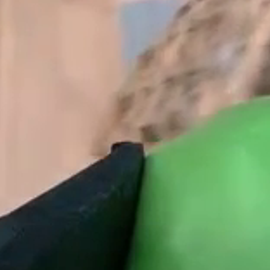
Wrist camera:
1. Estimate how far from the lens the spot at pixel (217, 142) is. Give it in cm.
9.0 centimeters
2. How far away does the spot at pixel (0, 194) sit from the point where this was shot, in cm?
43.4 centimeters
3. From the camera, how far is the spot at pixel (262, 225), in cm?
7.7 centimeters
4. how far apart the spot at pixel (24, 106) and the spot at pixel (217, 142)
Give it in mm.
381 millimeters
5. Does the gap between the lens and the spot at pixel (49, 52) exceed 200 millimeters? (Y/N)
Y
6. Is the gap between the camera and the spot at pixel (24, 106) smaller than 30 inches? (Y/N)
Y
